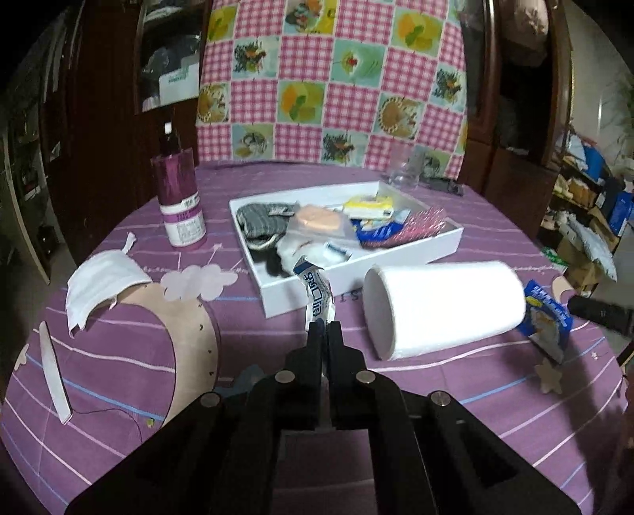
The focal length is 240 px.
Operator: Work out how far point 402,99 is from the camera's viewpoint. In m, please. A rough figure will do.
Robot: 0.46m
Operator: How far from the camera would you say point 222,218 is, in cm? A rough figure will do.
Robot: 36cm
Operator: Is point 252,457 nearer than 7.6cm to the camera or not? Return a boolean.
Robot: true
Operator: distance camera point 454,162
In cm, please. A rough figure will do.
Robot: 58cm
